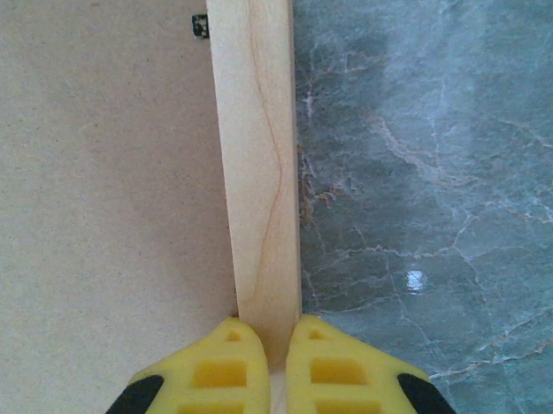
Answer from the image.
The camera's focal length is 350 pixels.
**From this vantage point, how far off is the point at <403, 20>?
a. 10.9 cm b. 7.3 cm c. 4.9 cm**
b. 7.3 cm

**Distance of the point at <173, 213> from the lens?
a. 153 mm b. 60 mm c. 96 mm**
c. 96 mm

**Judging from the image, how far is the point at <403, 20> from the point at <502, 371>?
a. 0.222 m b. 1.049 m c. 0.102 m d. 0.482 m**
c. 0.102 m

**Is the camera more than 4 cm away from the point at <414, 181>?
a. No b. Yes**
b. Yes

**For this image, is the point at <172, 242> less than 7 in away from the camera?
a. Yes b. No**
a. Yes

